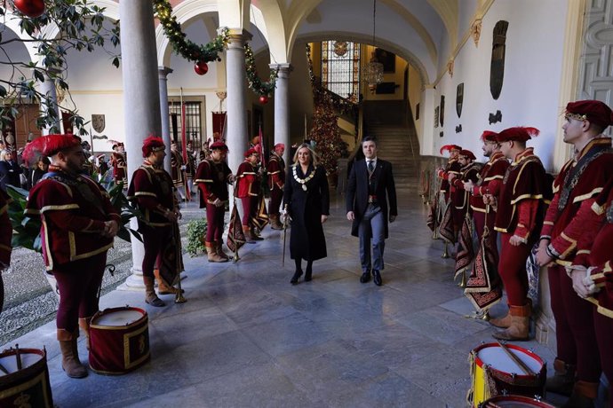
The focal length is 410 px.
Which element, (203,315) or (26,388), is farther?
(203,315)

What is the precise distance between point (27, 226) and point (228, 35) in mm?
5048

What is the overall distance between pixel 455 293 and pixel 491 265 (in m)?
0.84

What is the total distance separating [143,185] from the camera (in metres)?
3.86

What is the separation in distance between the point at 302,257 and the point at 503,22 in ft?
13.5

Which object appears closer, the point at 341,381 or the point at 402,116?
the point at 341,381

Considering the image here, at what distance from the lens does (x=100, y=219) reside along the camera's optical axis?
2.95 metres

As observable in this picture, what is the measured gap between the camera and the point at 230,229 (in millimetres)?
5875

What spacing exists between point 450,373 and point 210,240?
378 centimetres

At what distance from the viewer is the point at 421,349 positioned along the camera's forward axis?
3188 millimetres

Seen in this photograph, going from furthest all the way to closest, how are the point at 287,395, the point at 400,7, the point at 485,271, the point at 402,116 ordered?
the point at 402,116 → the point at 400,7 → the point at 485,271 → the point at 287,395

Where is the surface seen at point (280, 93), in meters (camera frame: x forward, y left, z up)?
(10.71, 0.69, 2.90)

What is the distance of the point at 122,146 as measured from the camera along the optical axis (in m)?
11.7

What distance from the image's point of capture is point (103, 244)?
116 inches

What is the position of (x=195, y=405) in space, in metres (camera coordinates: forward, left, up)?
(2.50, 0.68, -1.24)

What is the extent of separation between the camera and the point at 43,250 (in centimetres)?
274

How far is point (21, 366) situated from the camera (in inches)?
89.2

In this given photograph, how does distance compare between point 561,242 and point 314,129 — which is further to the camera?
point 314,129

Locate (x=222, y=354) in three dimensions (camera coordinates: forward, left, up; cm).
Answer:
(313, 64, -115)

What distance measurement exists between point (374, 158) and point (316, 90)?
511 inches

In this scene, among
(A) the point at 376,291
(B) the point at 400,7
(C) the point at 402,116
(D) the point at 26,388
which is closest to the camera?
(D) the point at 26,388

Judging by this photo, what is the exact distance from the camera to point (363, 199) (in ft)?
15.4

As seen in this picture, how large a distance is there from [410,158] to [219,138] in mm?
9582
